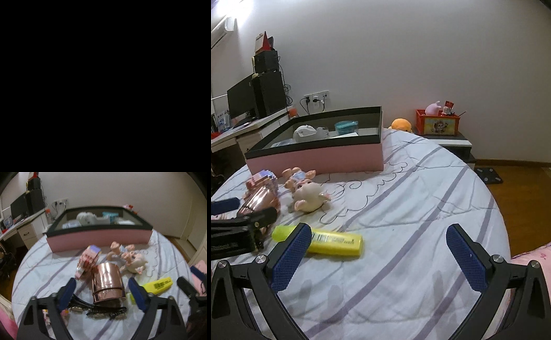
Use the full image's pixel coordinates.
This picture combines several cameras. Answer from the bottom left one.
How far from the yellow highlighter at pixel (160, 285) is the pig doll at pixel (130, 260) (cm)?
7.7 centimeters

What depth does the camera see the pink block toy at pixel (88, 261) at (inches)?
4.4 inches

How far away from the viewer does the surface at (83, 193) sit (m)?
0.895 meters

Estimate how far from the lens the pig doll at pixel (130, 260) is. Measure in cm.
13.4 centimeters

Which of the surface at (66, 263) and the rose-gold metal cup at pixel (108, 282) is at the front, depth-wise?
the rose-gold metal cup at pixel (108, 282)

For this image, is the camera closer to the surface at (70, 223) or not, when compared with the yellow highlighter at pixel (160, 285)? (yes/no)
no

